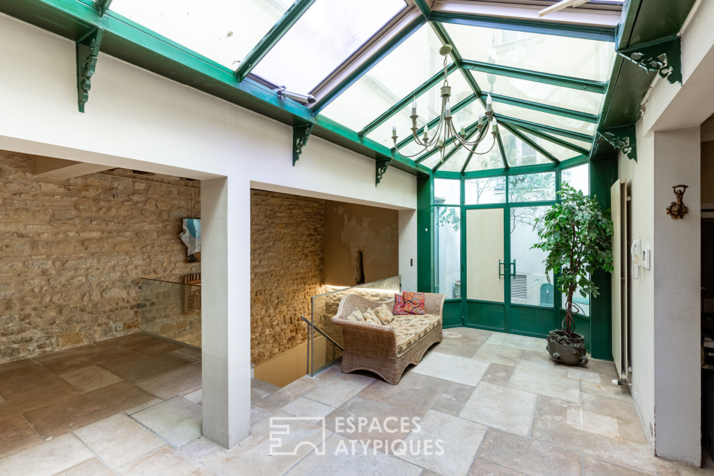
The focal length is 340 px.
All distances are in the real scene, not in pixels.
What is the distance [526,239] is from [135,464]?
5341 millimetres

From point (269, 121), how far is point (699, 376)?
3.69 metres

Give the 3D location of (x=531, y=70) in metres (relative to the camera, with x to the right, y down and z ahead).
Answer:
(1.50, -1.44, 2.88)

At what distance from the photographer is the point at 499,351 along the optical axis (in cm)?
459

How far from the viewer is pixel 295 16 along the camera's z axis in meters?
2.04

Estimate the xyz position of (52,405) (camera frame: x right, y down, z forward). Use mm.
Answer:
(-2799, 1538, 3092)

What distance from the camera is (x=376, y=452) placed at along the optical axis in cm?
248

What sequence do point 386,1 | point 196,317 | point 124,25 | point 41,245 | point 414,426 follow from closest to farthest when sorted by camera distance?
point 124,25 < point 386,1 < point 414,426 < point 41,245 < point 196,317

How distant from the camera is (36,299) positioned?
3.99 metres

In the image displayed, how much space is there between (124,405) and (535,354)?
4.74 meters

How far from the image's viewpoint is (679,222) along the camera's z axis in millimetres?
2357

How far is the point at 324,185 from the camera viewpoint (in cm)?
353

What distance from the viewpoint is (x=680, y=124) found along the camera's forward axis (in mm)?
2260

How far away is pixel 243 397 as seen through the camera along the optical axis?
263 cm

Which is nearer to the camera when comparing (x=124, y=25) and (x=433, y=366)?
(x=124, y=25)

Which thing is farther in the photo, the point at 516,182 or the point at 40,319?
the point at 516,182

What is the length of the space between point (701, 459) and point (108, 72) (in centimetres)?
456

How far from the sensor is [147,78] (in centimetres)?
205

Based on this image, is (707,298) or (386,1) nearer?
(386,1)

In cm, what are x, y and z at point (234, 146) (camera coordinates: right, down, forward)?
(-94, -70, 257)

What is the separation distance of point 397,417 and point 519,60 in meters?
3.22

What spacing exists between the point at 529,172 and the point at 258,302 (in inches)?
198

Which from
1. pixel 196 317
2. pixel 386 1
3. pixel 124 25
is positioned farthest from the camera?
pixel 196 317
